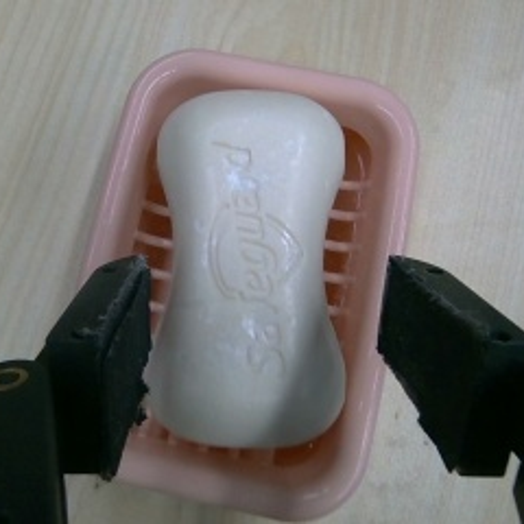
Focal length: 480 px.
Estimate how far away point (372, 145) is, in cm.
14.0
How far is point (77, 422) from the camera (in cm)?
7.1
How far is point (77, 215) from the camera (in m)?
0.17
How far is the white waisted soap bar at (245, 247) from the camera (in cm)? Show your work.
Actual span ≈ 8.8 cm
Endpoints: (245, 92), (245, 446)
Apparent span = 446 - 92 = 354 px
Distance from the camera = focal length × actual span / apparent span = 480 × 8.8 / 354 = 11.9 cm
